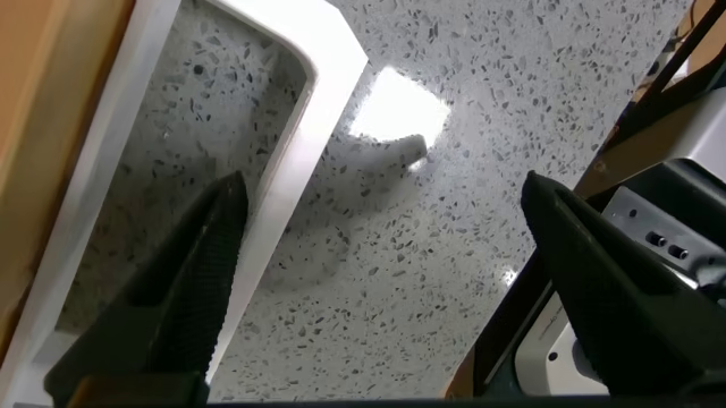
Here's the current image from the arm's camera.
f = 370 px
Determine the additional camera distance of the spot at pixel (465, 241) over the white loop handle seen at (302, 125). Roughly is fine. Answer: 7 cm
Determine the additional camera distance of the spot at pixel (542, 229) over the spot at pixel (634, 299). Roughly is fine. Answer: 3 cm
Determine the additional camera distance of the spot at pixel (425, 304) over the spot at pixel (449, 87). Roughly is fine. Answer: 3 cm
Determine the additional camera distance of the spot at pixel (335, 263) over the spot at pixel (329, 88). Roughly is fine. Answer: 5 cm
